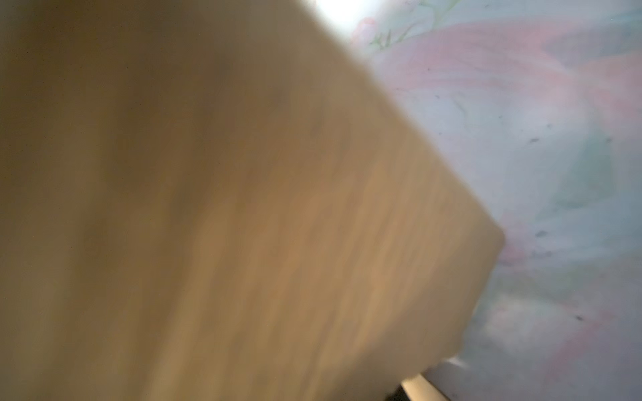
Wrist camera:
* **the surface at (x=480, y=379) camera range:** 9.0 cm
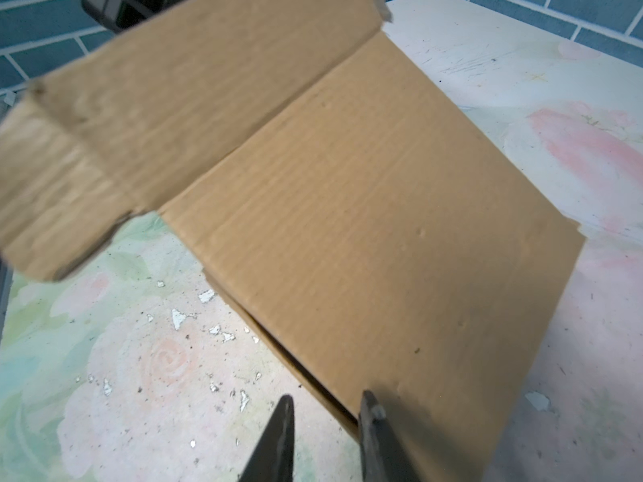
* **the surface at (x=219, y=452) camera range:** 15.0 cm
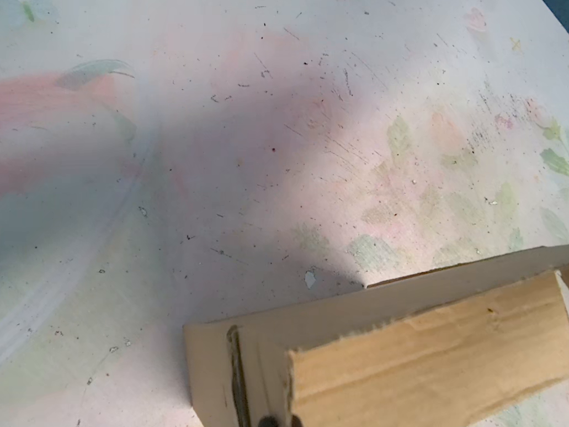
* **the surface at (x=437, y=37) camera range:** 43.9 cm
